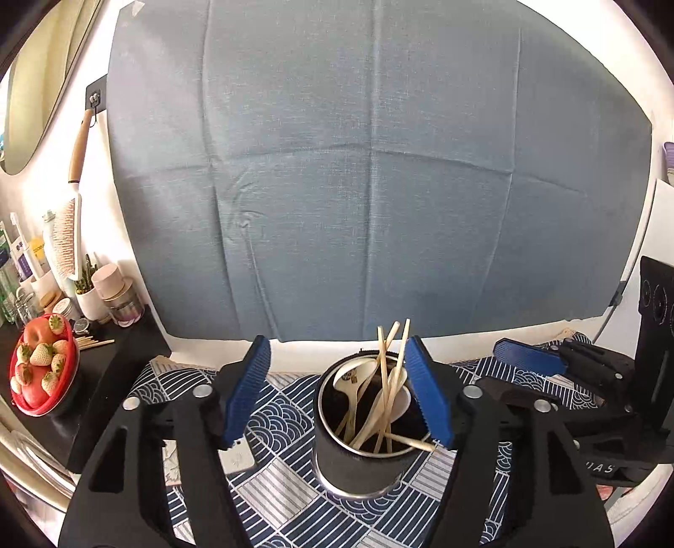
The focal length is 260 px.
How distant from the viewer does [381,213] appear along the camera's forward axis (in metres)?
0.311

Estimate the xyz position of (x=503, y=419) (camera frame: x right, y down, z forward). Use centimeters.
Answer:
(5.9, 5.1, 6.6)

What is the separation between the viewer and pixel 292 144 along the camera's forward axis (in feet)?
0.869

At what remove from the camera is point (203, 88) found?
0.716 ft

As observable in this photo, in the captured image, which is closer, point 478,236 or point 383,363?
point 383,363

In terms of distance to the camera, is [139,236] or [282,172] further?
[139,236]

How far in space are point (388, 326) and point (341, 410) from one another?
8.53 inches

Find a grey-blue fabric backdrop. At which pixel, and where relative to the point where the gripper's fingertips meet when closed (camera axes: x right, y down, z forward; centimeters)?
(370, 169), offset (4.1, -15.6, 15.1)

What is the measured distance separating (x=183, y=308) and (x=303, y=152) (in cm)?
32.5

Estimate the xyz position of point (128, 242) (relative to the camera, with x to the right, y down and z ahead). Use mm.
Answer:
(-342, -52, 324)

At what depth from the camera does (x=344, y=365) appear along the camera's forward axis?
208 millimetres

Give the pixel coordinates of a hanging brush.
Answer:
[71,211]

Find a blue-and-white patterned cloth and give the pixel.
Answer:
[286, 498]

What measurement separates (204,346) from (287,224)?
293 millimetres

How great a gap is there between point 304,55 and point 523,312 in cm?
56.3

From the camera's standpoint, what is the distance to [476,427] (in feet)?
0.204

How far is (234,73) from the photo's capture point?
0.700ft

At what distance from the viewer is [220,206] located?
0.302 meters

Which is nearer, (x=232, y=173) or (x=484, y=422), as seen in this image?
(x=484, y=422)

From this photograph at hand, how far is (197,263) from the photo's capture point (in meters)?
0.345
